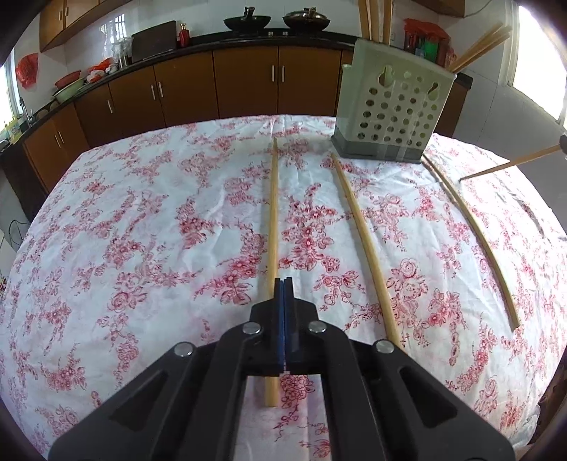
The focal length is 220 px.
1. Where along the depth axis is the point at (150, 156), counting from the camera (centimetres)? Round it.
I'd estimate 24cm.
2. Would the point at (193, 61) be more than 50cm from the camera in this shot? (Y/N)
Y.
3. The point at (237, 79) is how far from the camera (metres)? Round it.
About 1.03m from the camera.
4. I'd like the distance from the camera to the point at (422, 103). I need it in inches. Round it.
Approximately 7in.
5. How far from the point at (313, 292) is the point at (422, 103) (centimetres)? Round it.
About 24cm, straight-line.
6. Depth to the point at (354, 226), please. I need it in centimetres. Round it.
I'd say 17cm.
